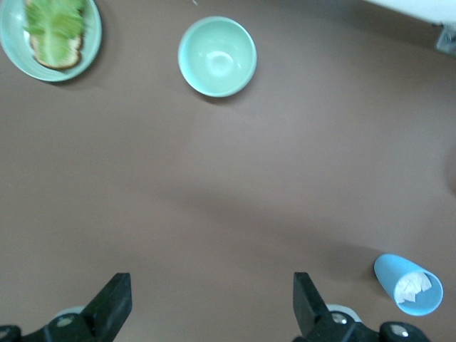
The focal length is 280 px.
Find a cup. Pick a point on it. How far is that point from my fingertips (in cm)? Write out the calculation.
Where the fingertips would meet: pixel (212, 278), depth ~ 16.4 cm
Cup: pixel (392, 267), depth ~ 50.3 cm
Forward = object depth - fingertip depth = 50.3 - 16.4 = 33.9 cm
Right of the fingertips ~ 30.8 cm
Down from the fingertips ~ 11.0 cm
Distance = sqrt(forward**2 + right**2 + down**2) = sqrt(33.9**2 + 30.8**2 + 11.0**2) = 47.1 cm
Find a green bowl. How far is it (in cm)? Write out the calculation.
Pixel: (217, 51)
Edge pixels: (217, 16), (217, 96)
Size in the image = 96 - 16 = 80 px
Physical size ~ 13.9 cm
Depth = focal length * physical size / size in the image = 280 * 13.9 / 80 = 48.6 cm
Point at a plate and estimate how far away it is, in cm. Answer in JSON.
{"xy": [15, 40], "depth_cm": 54.2}
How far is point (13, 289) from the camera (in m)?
0.615
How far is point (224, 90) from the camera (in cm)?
51.4
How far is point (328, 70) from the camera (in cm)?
52.5
